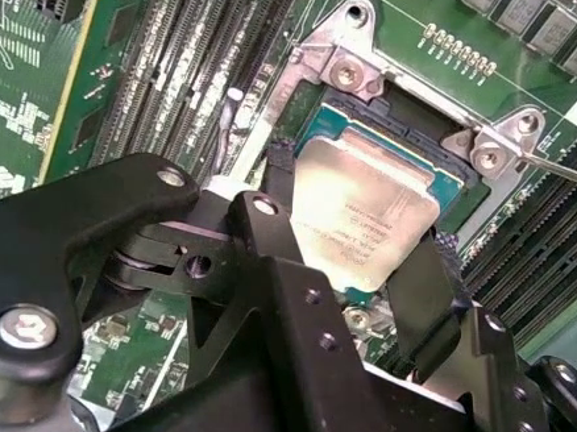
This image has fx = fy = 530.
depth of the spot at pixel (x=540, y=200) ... 6.0 in
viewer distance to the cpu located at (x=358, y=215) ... 5.8 in
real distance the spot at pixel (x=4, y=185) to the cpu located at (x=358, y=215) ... 4.5 in
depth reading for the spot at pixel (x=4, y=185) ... 6.8 in
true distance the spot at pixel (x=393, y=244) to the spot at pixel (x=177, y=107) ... 2.9 in
